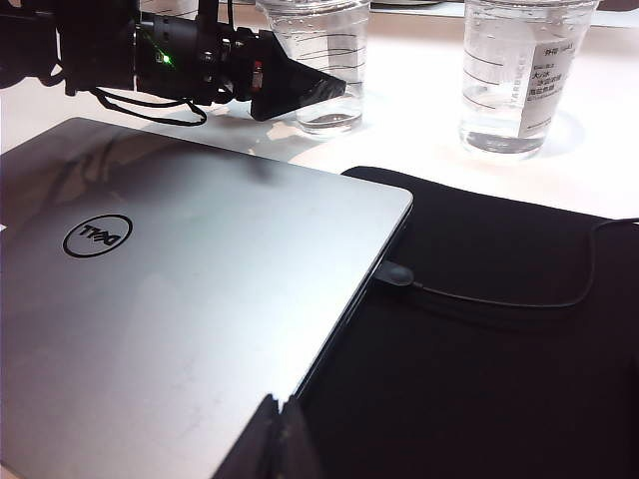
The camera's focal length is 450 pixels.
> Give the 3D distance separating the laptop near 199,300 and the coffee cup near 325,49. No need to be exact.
22 cm
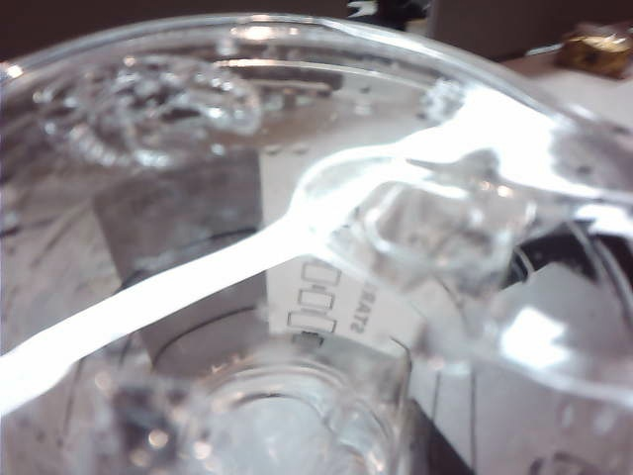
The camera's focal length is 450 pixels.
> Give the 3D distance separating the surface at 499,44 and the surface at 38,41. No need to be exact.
83 cm
